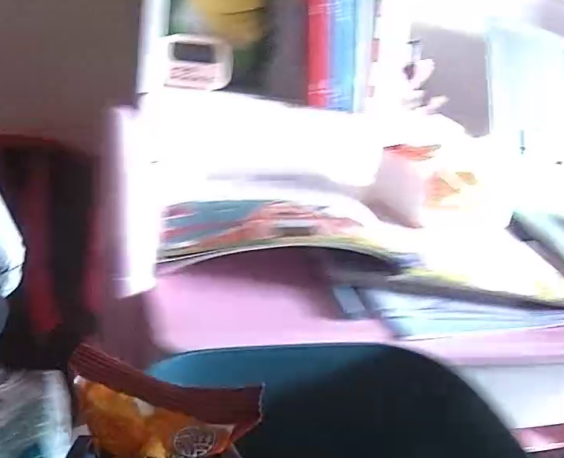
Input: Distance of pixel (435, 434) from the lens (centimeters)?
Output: about 37 centimeters
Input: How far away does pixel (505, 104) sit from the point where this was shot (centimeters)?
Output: about 83 centimeters
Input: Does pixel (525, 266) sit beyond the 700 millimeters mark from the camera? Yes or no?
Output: no
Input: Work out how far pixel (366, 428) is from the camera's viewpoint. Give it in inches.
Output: about 16 inches
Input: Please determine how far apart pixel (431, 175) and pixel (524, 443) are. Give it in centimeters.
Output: about 29 centimeters
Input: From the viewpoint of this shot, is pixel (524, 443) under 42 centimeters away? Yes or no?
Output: yes
